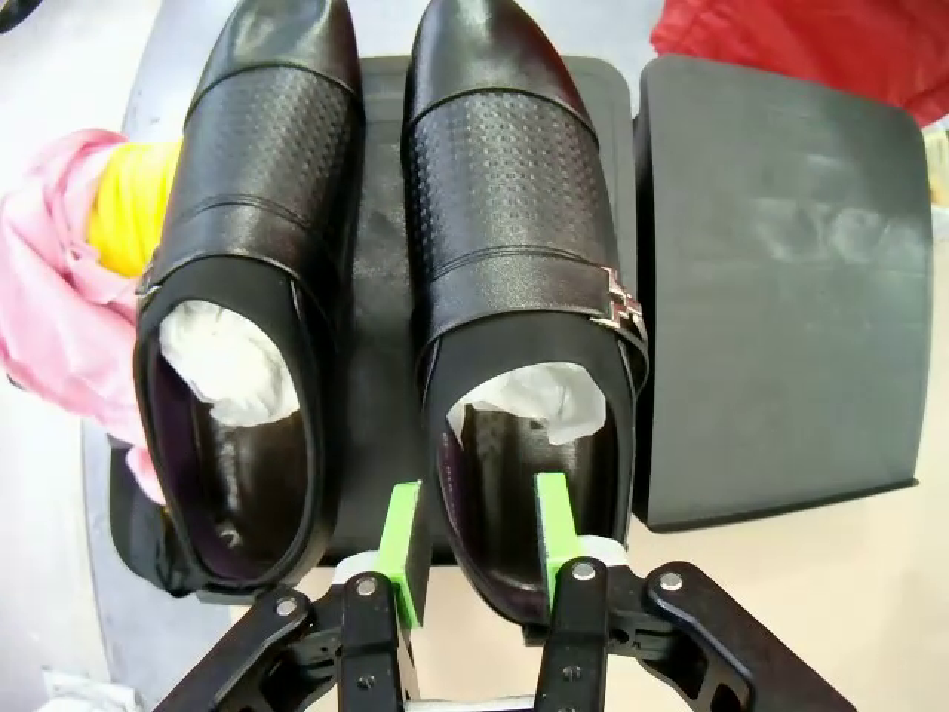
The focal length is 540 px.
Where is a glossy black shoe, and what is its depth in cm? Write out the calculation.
Pixel: (512, 241)
Edge pixels: (415, 319), (627, 296)
Span in the image = sqrt((627 - 415)^2 + (319 - 296)^2) = 213 px
Physical span: about 7.2 cm
Distance = focal length * physical span / span in the image = 540 * 7.2 / 213 = 18.3 cm
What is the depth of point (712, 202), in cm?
24.6
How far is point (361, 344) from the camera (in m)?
0.252
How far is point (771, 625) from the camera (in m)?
0.324
